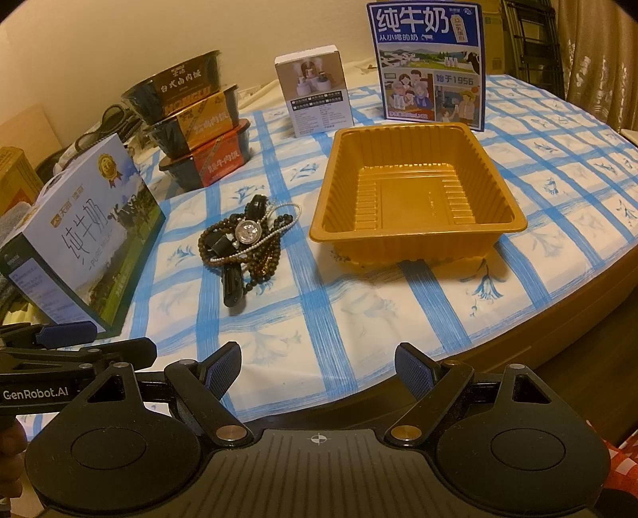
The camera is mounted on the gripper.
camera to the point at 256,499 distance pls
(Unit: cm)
3.8
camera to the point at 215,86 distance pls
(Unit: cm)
45.9
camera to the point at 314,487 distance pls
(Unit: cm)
4.2
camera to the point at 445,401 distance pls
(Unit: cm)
6.8
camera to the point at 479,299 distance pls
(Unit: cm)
26.7
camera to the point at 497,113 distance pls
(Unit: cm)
54.9
